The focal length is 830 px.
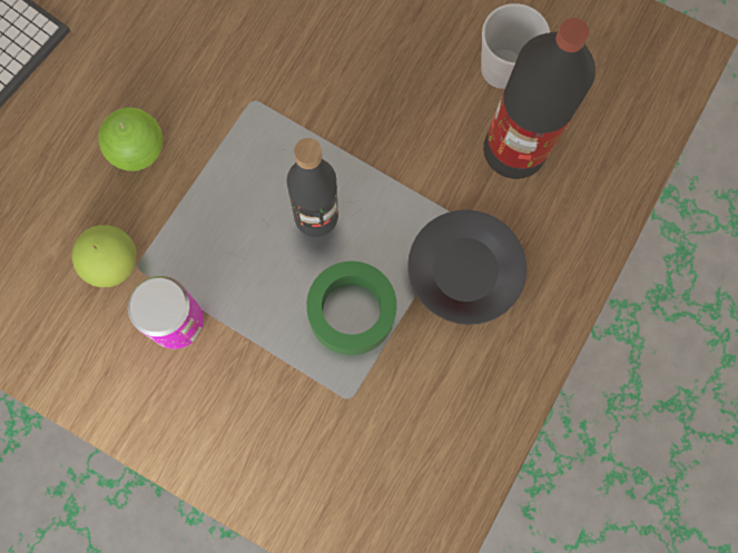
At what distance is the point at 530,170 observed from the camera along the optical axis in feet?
3.68

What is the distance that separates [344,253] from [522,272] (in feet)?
0.77

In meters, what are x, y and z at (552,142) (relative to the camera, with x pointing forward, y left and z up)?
(1.042, -0.228, 0.166)

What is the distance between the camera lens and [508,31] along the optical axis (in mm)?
1153

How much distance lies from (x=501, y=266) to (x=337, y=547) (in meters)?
0.42

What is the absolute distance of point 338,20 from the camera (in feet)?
3.93

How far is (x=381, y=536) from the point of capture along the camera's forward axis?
1.03 m

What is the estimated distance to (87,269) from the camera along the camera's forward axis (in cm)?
103.5

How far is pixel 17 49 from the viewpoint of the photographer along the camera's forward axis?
115.8 cm

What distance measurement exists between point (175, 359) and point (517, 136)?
52.0 centimetres

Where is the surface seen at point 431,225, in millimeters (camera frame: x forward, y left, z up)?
(1106, -83, 68)

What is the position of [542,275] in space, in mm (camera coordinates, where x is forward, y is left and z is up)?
(1115, -231, 1)

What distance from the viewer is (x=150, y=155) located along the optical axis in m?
1.09

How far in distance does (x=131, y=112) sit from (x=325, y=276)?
335 millimetres

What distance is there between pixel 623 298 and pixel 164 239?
1.27m

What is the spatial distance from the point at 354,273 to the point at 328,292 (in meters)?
0.05

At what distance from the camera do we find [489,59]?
110.7cm

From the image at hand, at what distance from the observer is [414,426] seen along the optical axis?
1.06 m
